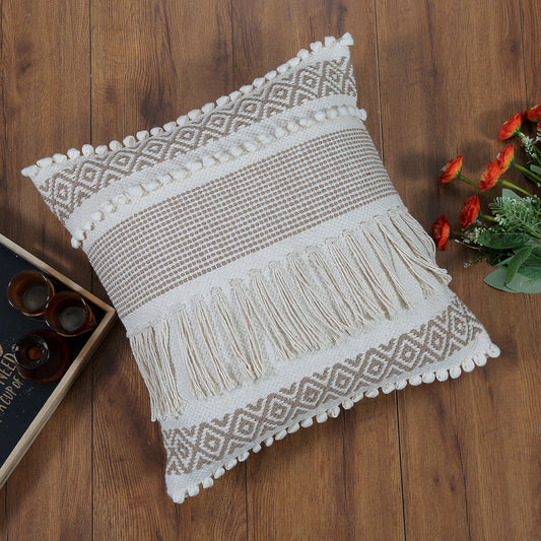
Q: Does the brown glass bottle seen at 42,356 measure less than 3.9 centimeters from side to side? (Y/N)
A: N.
